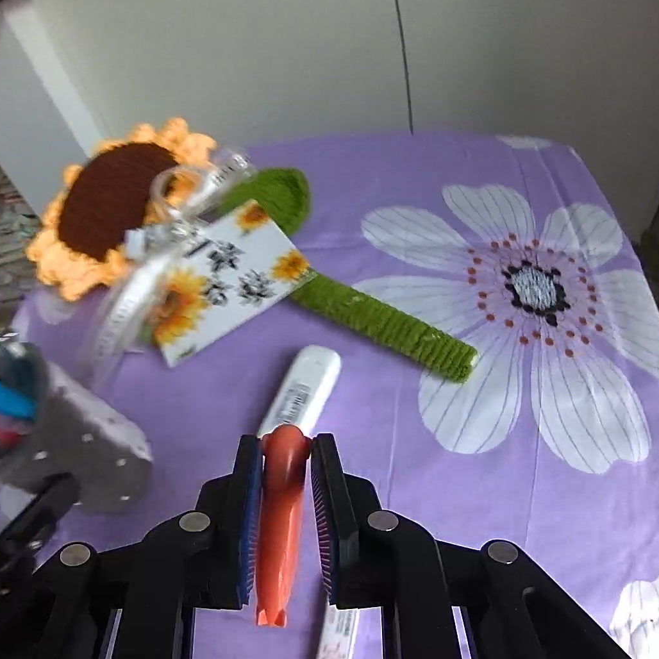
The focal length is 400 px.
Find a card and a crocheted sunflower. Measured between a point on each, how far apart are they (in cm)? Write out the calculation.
Card: pixel (243, 265), depth ≈ 25.9 cm
Crocheted sunflower: pixel (76, 253), depth ≈ 30.9 cm
Difference across the image ≈ 16.0 cm
Depth difference = 30.9 − 25.9 = 5.0 cm
Distance = √(difference across the image² + depth difference²) = √(16.0² + 5.0²) = 16.8 cm
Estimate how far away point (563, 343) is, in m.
0.205
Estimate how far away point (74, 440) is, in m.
0.167
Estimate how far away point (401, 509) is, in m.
0.183
